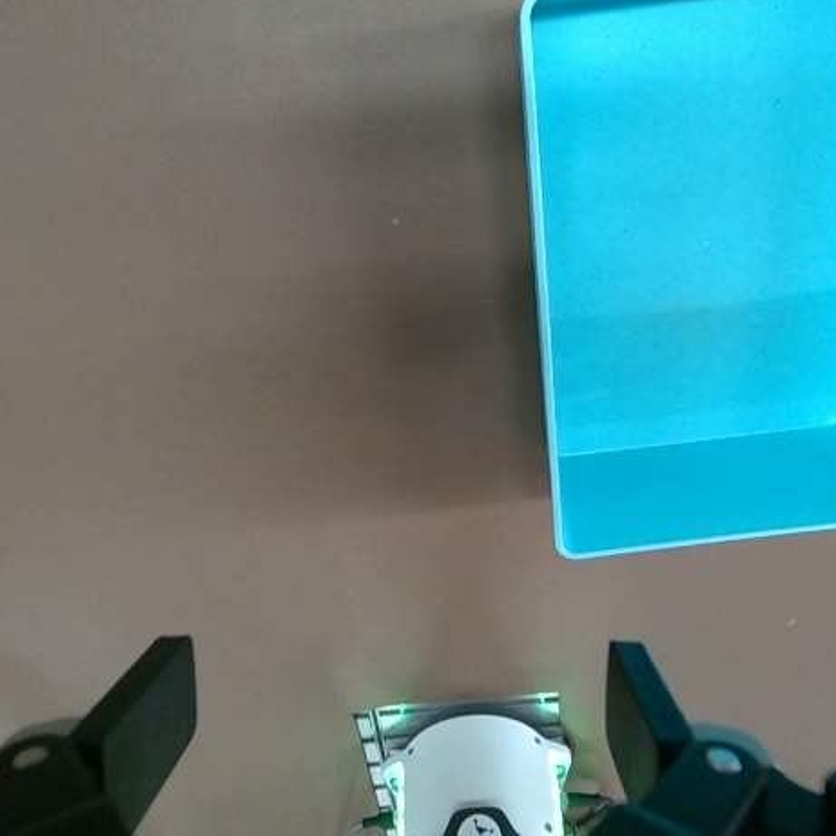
Relative to the gripper's current aim, how far over and up or down is the turquoise bin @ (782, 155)?
[1] left: 21.2 cm and up: 17.9 cm [2] right: 21.2 cm and up: 17.9 cm [3] left: 21.2 cm and down: 17.9 cm [4] right: 21.2 cm and down: 17.9 cm
[2] right: 21.2 cm and up: 17.9 cm
Range to the turquoise bin?
[1] 113.4 cm [2] 42.1 cm [3] 69.1 cm
[2] 42.1 cm
